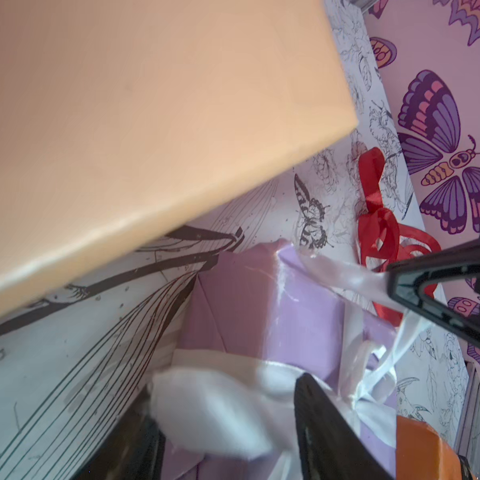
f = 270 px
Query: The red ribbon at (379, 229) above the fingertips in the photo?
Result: Yes.
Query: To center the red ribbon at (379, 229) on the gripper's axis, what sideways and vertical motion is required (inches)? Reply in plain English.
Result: The gripper should go 7.4 inches right and 2.5 inches down.
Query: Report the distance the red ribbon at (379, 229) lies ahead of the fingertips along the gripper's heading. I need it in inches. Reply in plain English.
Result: I'd say 10.0 inches.
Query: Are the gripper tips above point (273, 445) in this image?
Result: Yes.
